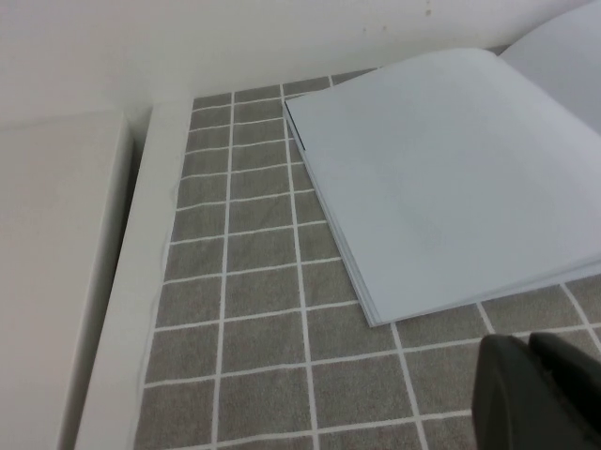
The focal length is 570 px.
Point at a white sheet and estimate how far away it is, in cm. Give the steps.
Pixel: (457, 178)
Edge pixels: (334, 219), (593, 132)
Size in pixels = √((593 - 334)² + (219 - 132)²) = 273 px
Actual size ≈ 20.4 cm
Depth = focal length · actual size / size in pixels = 570 · 20.4 / 273 = 42.6 cm
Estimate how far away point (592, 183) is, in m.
0.38
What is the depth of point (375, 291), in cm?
33.8
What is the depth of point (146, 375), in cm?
31.7
